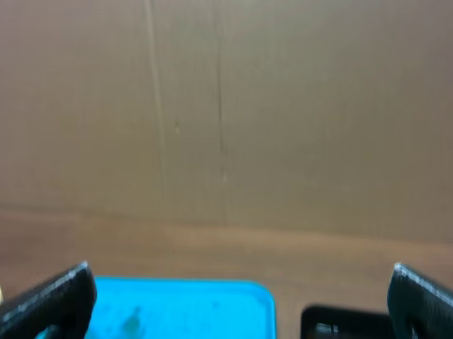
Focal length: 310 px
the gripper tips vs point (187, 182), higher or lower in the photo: lower
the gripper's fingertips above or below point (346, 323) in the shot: above
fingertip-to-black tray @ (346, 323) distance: 420 millimeters
